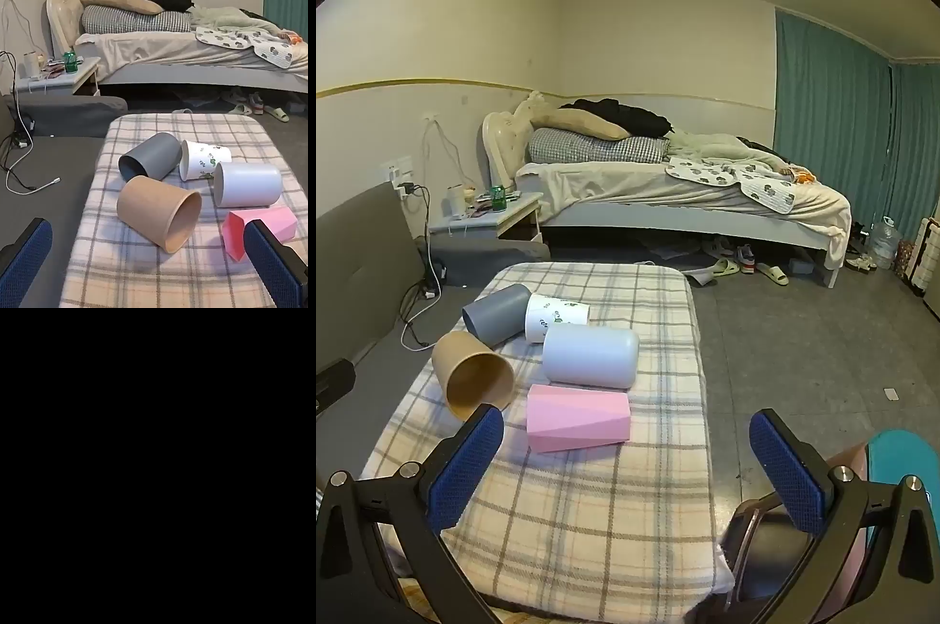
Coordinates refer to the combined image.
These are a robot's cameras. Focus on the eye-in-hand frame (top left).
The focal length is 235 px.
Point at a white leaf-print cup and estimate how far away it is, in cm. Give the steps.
Location: (203, 159)
Endpoints: (203, 178), (207, 144)
Size in pixels = sqrt((207 - 203)**2 + (178 - 144)**2) = 34 px
True size ~ 6.0 cm
Distance = focal length * true size / size in pixels = 235 * 6.0 / 34 = 41.5 cm
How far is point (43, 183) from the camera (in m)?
0.705
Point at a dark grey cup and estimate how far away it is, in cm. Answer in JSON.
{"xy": [150, 156], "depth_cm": 37.6}
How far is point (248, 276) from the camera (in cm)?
25.7
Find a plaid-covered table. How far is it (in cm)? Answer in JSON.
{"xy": [140, 293], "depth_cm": 25.1}
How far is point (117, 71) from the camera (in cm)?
153.2
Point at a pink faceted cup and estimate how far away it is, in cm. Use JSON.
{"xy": [280, 219], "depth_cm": 26.6}
